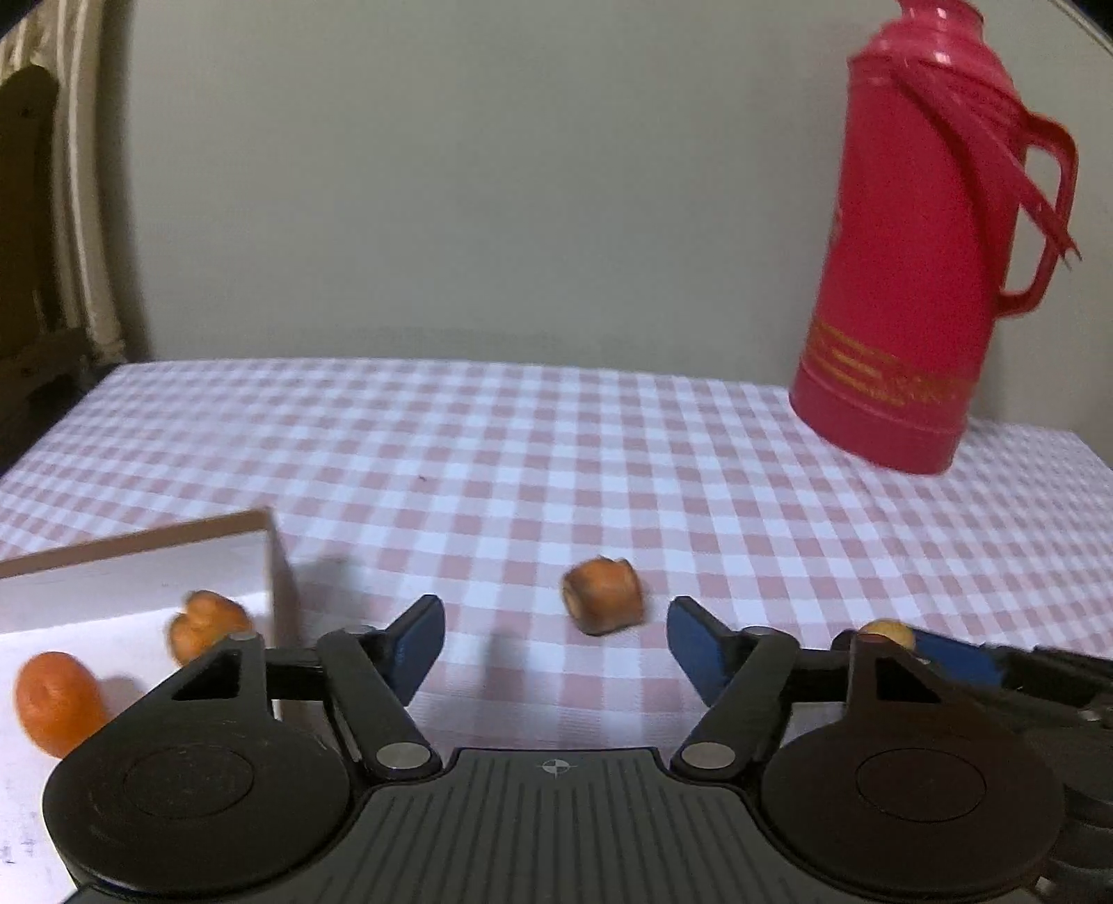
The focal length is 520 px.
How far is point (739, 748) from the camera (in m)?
0.062
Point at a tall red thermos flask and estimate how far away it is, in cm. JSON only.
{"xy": [917, 256], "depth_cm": 24.4}
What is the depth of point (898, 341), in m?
0.277
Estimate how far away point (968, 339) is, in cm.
25.5
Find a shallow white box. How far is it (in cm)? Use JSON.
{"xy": [140, 564], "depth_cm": 16.3}
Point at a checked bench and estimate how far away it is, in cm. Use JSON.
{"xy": [626, 445], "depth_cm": 31.8}
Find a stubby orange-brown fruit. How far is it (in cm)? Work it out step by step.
Location: (603, 596)
Endpoints: (592, 558), (616, 632)
Apparent size = √((616 − 592)² + (632 − 558)²) = 78 px
Real size ≈ 3.0 cm
Distance = focal length × real size / apparent size = 520 × 3.0 / 78 = 20.0 cm
